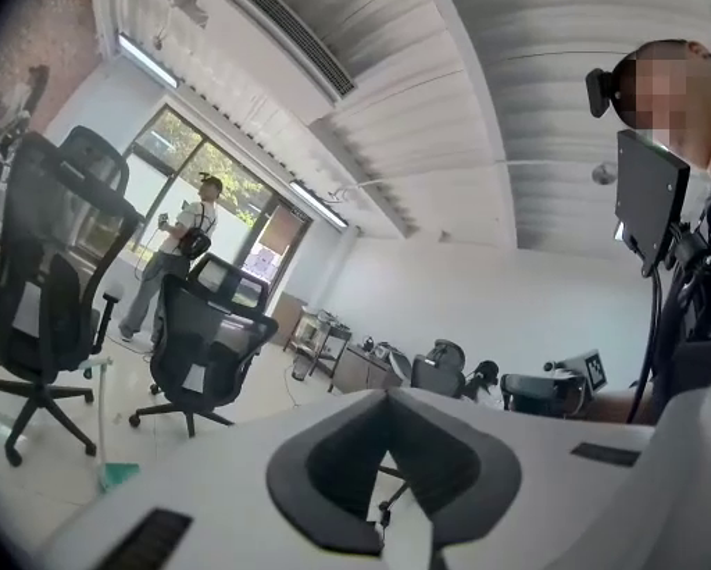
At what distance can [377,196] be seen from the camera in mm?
3869

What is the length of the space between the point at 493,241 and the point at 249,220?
5537 millimetres

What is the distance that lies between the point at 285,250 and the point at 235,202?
5.641ft

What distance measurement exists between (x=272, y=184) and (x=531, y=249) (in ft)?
19.277

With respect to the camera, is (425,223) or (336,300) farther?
(336,300)

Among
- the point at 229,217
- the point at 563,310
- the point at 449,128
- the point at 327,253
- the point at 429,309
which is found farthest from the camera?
the point at 327,253

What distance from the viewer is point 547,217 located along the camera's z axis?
2.249 meters

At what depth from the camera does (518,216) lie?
102.14 inches

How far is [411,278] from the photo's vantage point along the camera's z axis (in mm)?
4315

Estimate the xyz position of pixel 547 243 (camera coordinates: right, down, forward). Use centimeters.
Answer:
(335.6, -73.5, 270.6)

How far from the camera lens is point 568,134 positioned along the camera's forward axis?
1.120 metres

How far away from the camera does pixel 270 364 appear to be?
375.7 cm

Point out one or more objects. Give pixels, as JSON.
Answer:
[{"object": "dustpan", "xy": [117, 474]}]

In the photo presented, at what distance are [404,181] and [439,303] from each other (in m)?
2.314

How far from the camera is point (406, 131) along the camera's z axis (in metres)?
2.274

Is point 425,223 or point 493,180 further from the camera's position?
point 425,223

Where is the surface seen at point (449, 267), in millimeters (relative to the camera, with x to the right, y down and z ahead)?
(1863, -350, 3884)

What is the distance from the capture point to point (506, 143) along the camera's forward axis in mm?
1698
